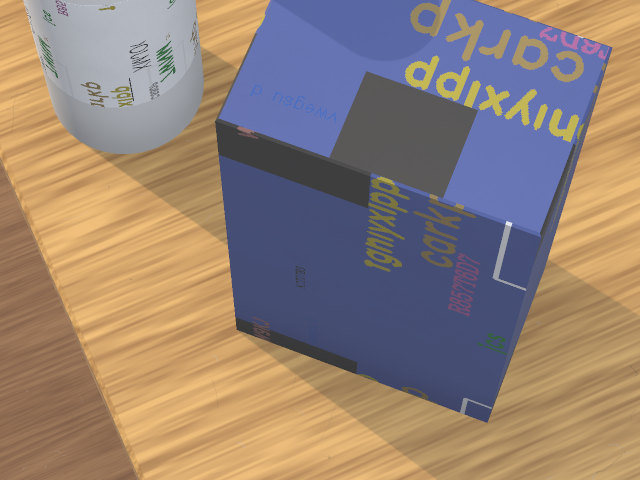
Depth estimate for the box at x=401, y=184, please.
approx. 54.0 centimeters

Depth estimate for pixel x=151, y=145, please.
approx. 73.6 centimeters

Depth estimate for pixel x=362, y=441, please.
approx. 69.5 centimeters

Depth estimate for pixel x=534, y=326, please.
approx. 71.2 centimeters

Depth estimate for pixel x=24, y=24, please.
approx. 75.9 centimeters

